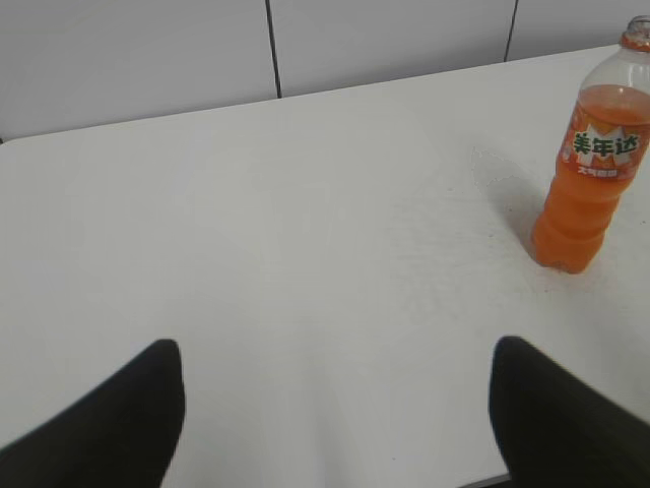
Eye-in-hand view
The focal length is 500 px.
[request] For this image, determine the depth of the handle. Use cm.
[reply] Not in this picture.
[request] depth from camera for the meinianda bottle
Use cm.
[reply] 39.2
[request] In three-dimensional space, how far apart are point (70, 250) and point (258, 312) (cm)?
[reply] 22.6
